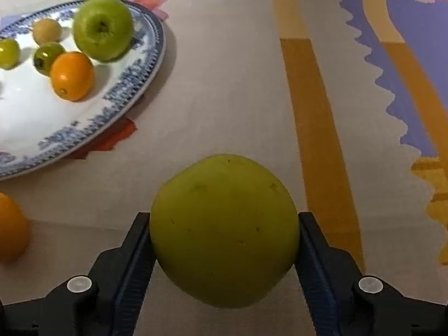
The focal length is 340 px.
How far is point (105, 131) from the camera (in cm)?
20.2
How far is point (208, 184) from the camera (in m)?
0.095
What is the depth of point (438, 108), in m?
0.201
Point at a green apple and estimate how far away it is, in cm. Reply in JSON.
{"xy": [102, 22], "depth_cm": 22.3}
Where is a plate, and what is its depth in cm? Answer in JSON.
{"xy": [26, 129], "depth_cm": 20.4}
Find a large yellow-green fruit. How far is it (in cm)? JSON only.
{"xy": [224, 222], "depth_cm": 9.0}
